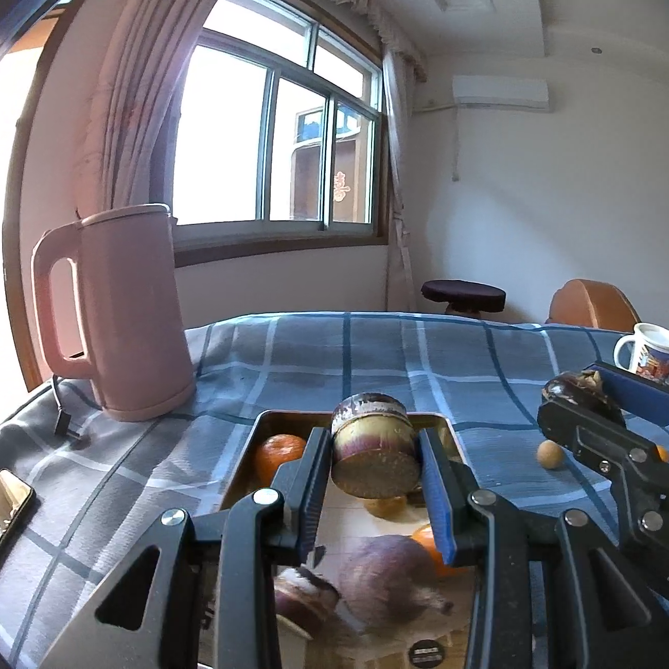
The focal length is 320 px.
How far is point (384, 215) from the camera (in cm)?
230.1
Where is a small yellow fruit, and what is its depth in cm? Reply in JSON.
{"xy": [549, 455], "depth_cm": 23.7}
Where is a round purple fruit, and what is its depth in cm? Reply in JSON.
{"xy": [383, 571], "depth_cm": 11.7}
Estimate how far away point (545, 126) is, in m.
1.734
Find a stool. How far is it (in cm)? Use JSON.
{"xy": [462, 295], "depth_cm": 205.4}
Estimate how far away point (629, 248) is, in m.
1.754
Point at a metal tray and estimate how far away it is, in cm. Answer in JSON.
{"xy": [244, 462], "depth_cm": 18.8}
